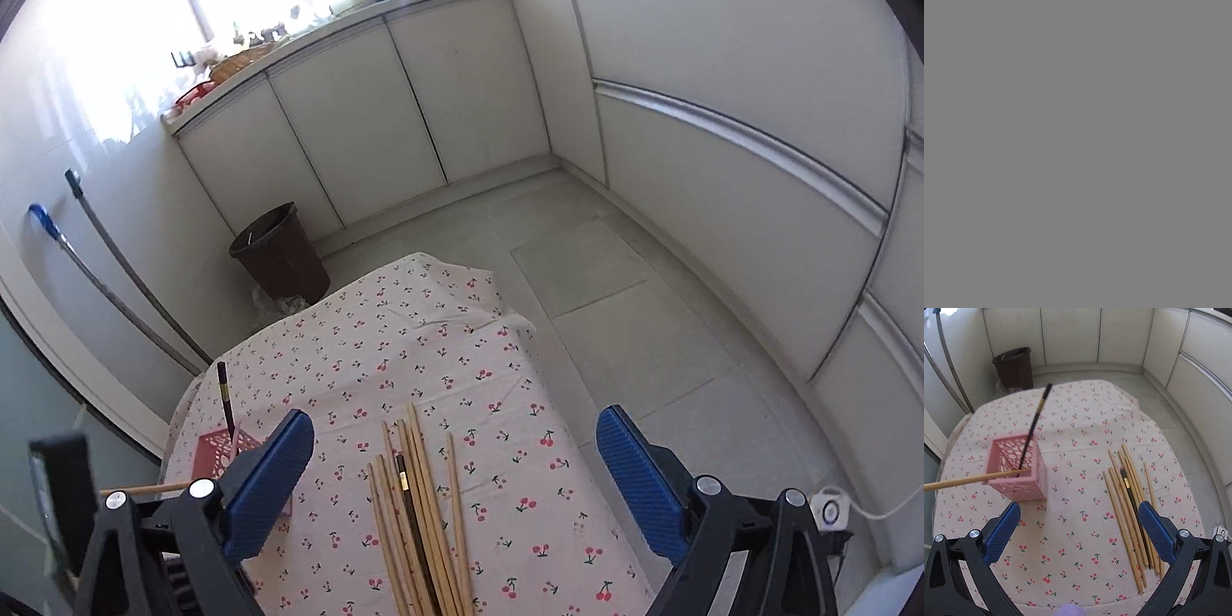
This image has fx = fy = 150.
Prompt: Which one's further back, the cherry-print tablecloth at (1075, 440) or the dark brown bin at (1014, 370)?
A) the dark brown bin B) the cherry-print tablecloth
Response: A)

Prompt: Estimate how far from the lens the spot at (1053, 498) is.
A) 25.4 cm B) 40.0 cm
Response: A)

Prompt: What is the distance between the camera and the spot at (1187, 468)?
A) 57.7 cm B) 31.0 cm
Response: A)

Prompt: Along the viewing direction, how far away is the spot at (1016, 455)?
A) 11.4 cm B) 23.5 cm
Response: B)

